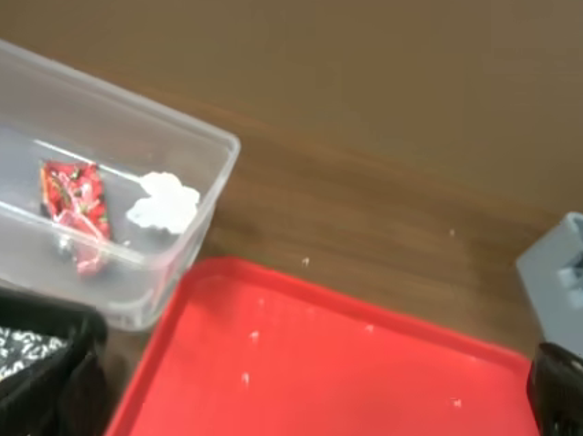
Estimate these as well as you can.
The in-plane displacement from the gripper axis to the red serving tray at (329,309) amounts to 1.3 cm to the right and 22.0 cm down.
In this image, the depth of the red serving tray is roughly 45.4 cm.
